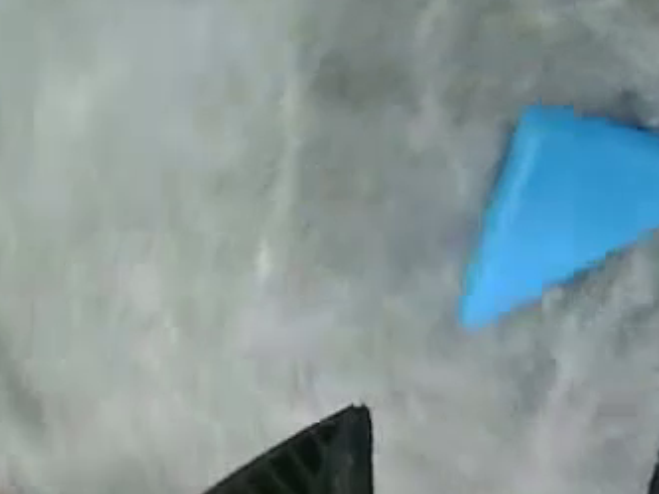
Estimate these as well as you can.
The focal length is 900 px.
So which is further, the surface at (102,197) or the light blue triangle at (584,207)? the surface at (102,197)
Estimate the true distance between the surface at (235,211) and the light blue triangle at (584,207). 57 mm
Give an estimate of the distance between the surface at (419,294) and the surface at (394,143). 25 mm
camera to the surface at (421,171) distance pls 141 mm
